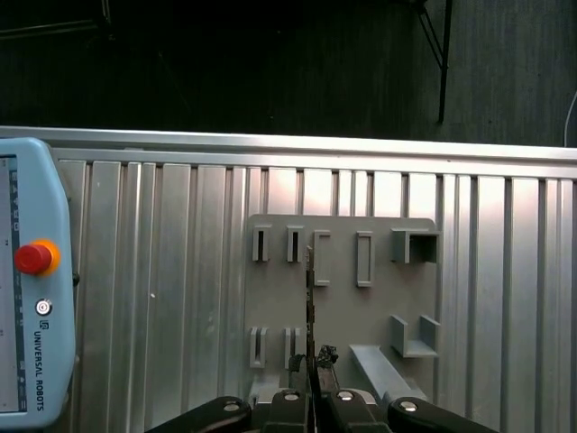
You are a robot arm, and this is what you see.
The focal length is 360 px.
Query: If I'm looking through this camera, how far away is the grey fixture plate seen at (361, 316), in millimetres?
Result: 392 mm.
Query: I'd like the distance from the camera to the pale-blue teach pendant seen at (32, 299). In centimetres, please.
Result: 35.5 cm.
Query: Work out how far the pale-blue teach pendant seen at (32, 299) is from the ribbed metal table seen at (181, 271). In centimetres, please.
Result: 14.7 cm.
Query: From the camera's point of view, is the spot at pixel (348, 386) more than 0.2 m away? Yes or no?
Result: Yes.
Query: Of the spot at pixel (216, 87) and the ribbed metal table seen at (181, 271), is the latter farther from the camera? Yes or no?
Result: No.
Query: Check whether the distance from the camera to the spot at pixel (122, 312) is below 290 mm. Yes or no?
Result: No.
